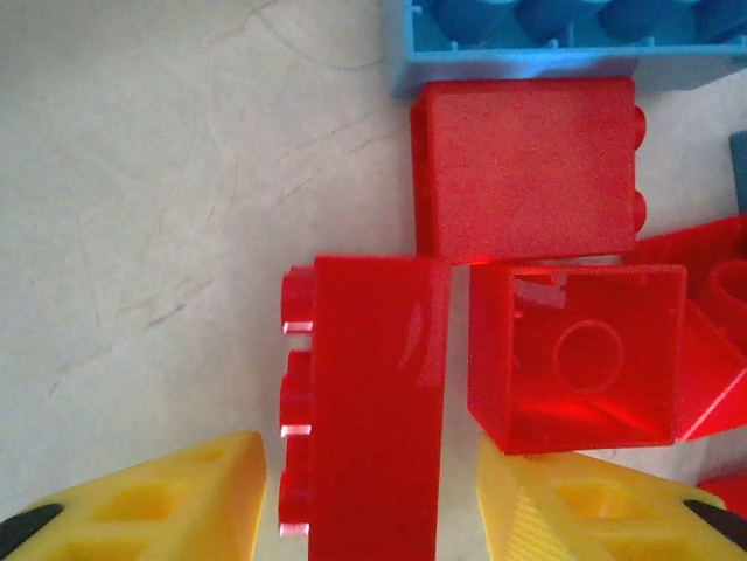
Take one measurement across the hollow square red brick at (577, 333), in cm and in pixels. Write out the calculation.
Real span ≈ 3.0 cm
Endpoints: (576, 448), (578, 265)
Span in pixels = sqrt((578 - 576)^2 + (448 - 265)^2) = 183 px
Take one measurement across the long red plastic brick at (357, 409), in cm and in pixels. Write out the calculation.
Real span ≈ 2.3 cm
Endpoints: (280, 408), (441, 411)
Span in pixels = sqrt((441 - 280)^2 + (411 - 408)^2) = 161 px
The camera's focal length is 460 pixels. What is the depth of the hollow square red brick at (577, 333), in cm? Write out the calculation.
Distance from the camera = focal length * real span / span in pixels = 460 * 3.0 / 183 = 7.5 cm
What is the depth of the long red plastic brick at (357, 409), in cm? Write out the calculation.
Distance from the camera = focal length * real span / span in pixels = 460 * 2.3 / 161 = 6.6 cm
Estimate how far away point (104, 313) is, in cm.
9.0
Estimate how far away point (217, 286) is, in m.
0.09
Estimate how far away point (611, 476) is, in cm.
6.9
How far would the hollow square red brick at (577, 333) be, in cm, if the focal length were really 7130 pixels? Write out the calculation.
Distance from the camera = focal length * real span / span in pixels = 7130 * 3.0 / 183 = 116.9 cm
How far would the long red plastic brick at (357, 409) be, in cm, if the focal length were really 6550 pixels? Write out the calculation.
Distance from the camera = focal length * real span / span in pixels = 6550 * 2.3 / 161 = 93.6 cm
